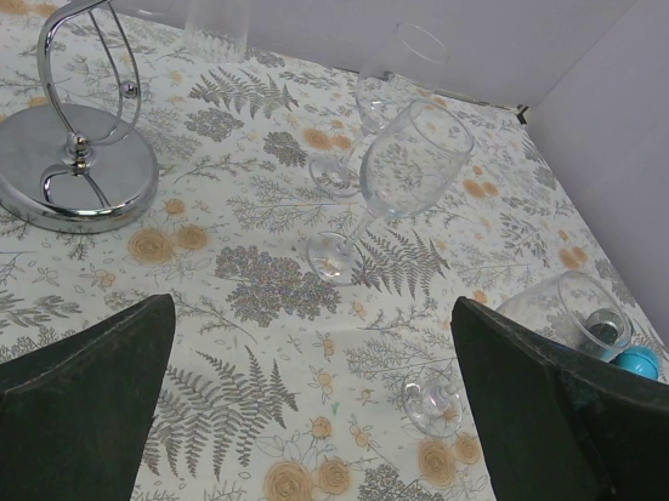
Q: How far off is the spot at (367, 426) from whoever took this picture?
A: 42.3 cm
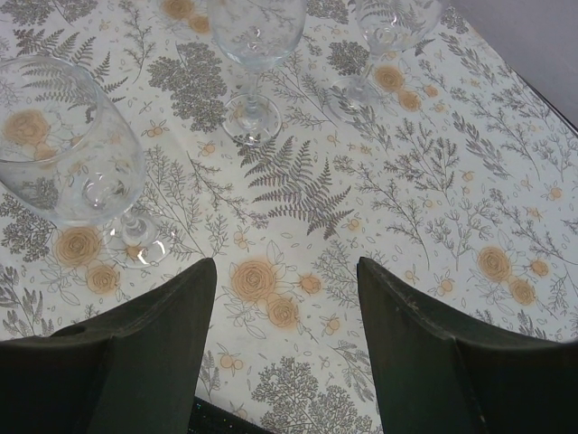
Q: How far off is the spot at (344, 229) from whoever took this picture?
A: 38.0 cm
